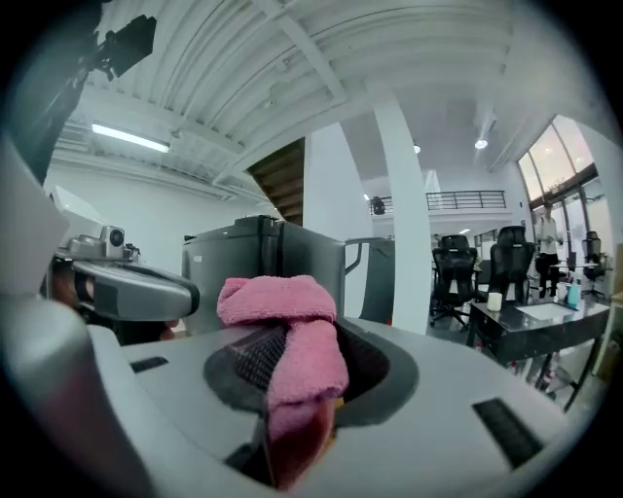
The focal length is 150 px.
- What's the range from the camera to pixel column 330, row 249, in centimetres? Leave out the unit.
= 42.6
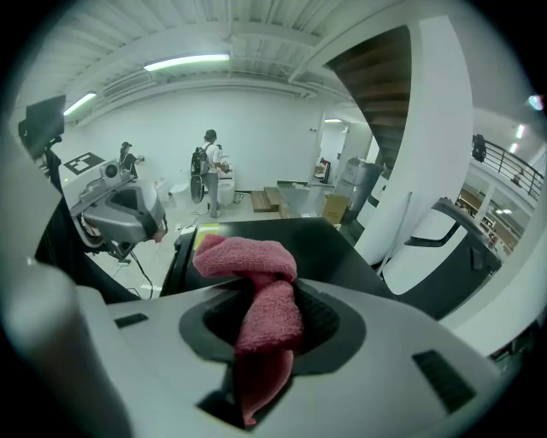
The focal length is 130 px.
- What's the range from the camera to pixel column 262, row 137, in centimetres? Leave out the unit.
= 283.4
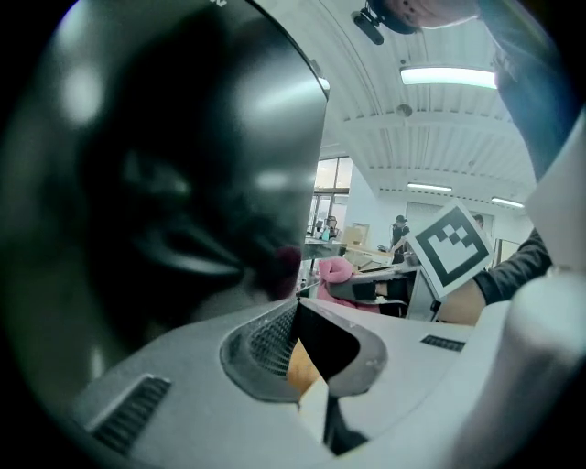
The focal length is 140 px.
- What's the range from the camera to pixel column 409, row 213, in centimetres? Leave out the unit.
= 429.3
